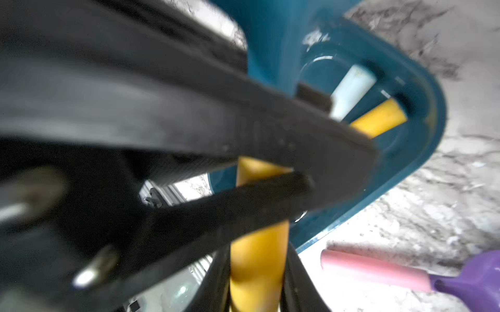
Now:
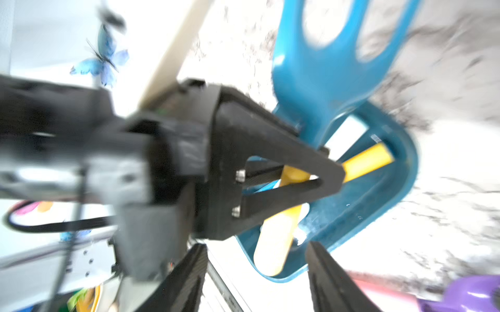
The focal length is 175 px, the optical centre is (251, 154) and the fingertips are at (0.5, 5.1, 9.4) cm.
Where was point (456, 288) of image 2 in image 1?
[476, 263]
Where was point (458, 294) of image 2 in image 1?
[478, 269]
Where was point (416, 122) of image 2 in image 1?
[441, 66]
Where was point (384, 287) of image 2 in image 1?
[389, 262]
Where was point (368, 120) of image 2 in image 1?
[376, 69]
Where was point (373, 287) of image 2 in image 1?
[378, 263]
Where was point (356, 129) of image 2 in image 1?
[364, 81]
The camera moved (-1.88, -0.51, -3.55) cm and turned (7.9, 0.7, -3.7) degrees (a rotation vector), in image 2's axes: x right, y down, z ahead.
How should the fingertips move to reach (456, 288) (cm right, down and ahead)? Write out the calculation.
Match in image 1: (476, 263)
Lens distortion: small
Without the rotation = (476, 263) rotated by (-7.9, -0.7, 3.7) degrees = (486, 314)
Shift in x = 486 - 456 = 30 px
Pixels from centre = 486 - 251 = 235 px
Depth = (focal length × move right - pixels from centre × move ahead) / shift = (175 × (-1.88) - 235 × (-3.55)) / 30 = (-329 - (-834.25)) / 30 = 505.25 / 30 = 16.8 cm
Right of the camera ≈ 19.8 cm
Down from the camera ≈ 12.0 cm
From the fingertips = (right, down, depth) - fingertips = (19.8, 12.0, 16.8) - (0.5, 5.1, 9.4) = (19.3, 6.9, 7.4) cm
Is that point where the fingertips would close? no
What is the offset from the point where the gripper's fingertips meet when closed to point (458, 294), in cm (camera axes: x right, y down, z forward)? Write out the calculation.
Match in image 1: (478, 269)
Lens distortion: small
Without the rotation = (478, 269) rotated by (-7.9, -0.7, 3.7) degrees = (489, 322)
Shift in x = 489 - 458 = 31 px
Pixels from centre = 489 - 251 = 238 px
Depth = (focal length × move right - pixels from centre × move ahead) / shift = (175 × (-1.88) - 238 × (-3.55)) / 31 = (-329 - (-844.9)) / 31 = 515.9 / 31 = 16.6 cm
Right of the camera ≈ 19.7 cm
Down from the camera ≈ 12.4 cm
From the fingertips = (right, down, depth) - fingertips = (19.7, 12.4, 16.6) - (0.5, 5.1, 9.4) = (19.2, 7.3, 7.2) cm
Is that point where the fingertips would close? no
